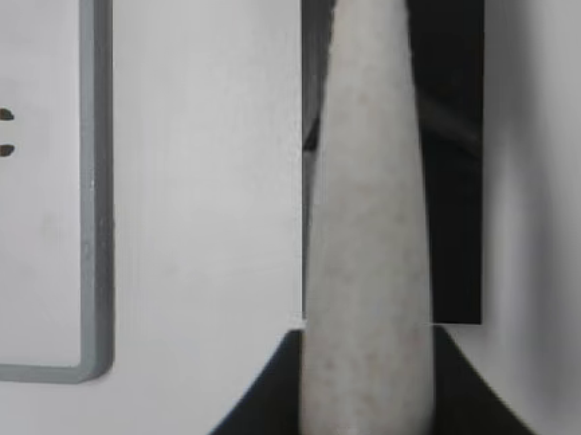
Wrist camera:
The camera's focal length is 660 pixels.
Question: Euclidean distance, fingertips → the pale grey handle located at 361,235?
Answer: 40 millimeters

